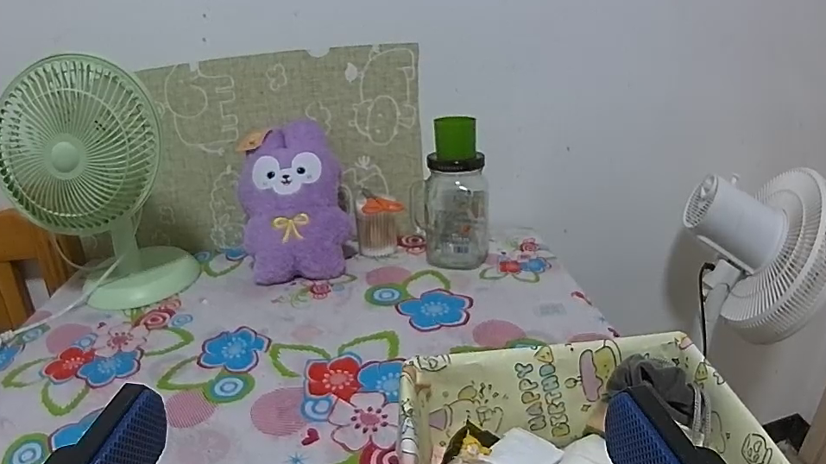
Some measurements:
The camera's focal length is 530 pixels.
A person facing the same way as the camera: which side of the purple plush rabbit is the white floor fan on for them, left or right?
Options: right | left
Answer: right
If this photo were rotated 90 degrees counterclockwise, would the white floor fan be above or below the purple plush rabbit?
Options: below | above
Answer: above
